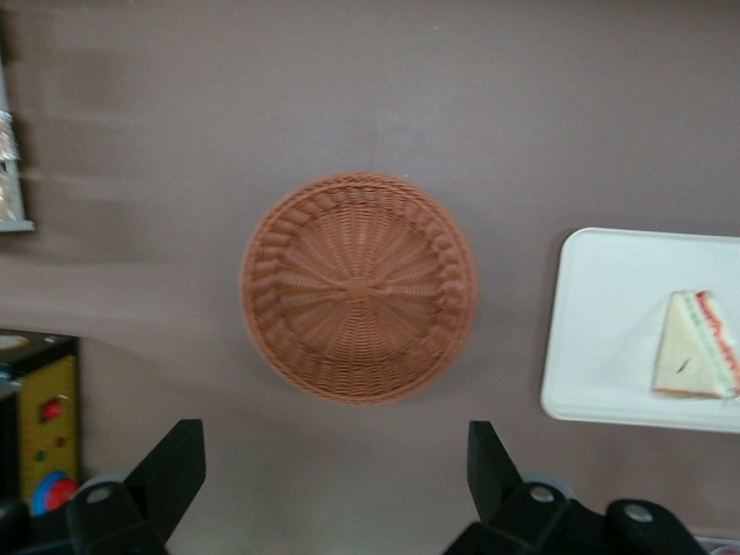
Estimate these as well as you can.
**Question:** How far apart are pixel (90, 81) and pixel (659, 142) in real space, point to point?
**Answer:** Straight line: 0.74 metres.

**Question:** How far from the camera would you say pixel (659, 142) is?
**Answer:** The camera is 0.57 metres from pixel (659, 142).

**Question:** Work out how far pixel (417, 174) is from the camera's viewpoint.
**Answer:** 0.58 metres from the camera.

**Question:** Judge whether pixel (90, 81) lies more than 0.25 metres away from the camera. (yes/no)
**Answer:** yes

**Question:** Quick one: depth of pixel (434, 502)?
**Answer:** That's 0.66 metres.

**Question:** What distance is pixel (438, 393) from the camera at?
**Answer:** Roughly 0.63 metres from the viewpoint.

